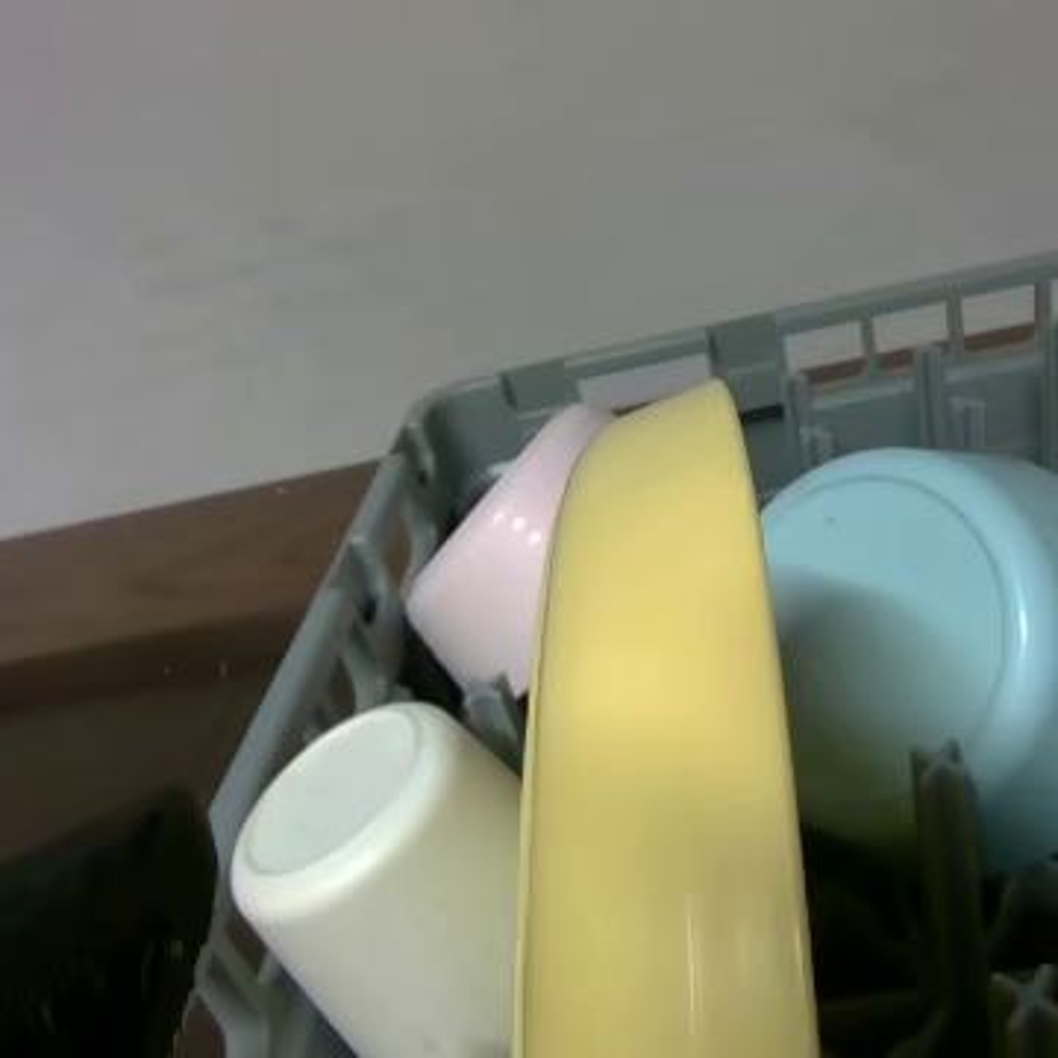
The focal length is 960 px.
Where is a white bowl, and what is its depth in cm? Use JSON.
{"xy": [483, 577], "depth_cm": 30.5}
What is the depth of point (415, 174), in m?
0.557
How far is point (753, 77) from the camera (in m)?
0.536
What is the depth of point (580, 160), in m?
0.554
